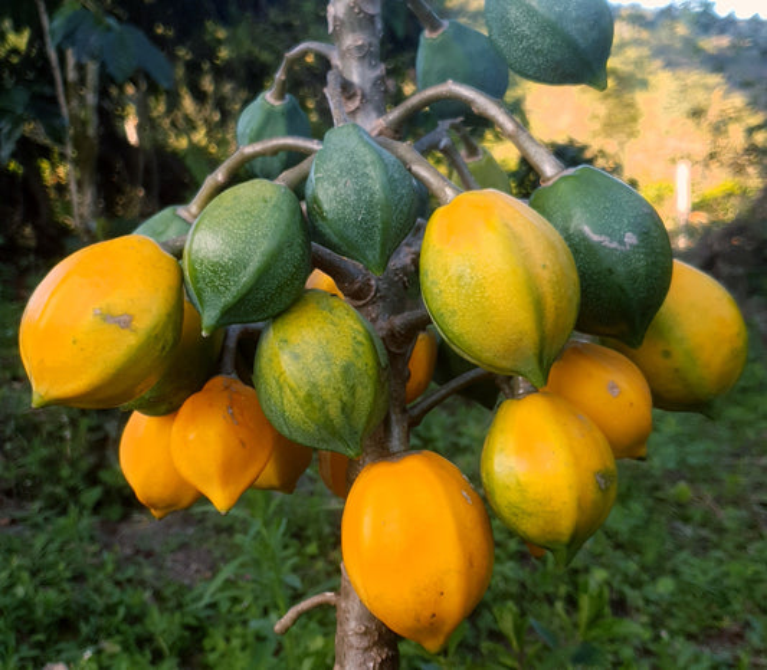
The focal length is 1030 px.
Give the 3D distance separating the yellow papaya fruit at pixel (416, 545) and the green papaya fruit at pixel (610, 250). Give it in centimeters. Roughly is fine. Reply in plain English.
The distance is about 18cm.
Give the 3D distance separating the yellow and green papaya fruit at pixel (323, 374) and the mountain papaya fruit at pixel (498, 283). Give it in centimeters. Roughly is fine. Reply in plain English.
The distance is about 10cm.
What would you say the width of the yellow and green papaya fruit at pixel (323, 374) is? Give it in centimeters. Roughly is fine. Reply in plain English.
Looks like 7cm.
Tell me the width of the mountain papaya fruit at pixel (498, 283) in the real world. Give it in centimeters. Roughly is fine. Reply in plain English.
I'd put it at 8cm.
I'd like to know the width of the yellow papaya fruit at pixel (416, 545). Give it in centimeters. Roughly is fine. Reply in plain English.
It measures about 8cm.
What is the depth value of the yellow and green papaya fruit at pixel (323, 374)? Give it in centimeters. Roughly is fine. Reply in plain English.
The camera is 53cm from the yellow and green papaya fruit at pixel (323, 374).
Find the distance between the green papaya fruit at pixel (610, 250) and the camera. Give it in centimeters. Roughly is fine. Reply in plain English.
The depth is 55cm.
How long is the green papaya fruit at pixel (610, 250) in reality? Give it in centimeters. Roughly is fine. Reply in plain English.
It measures roughly 10cm.
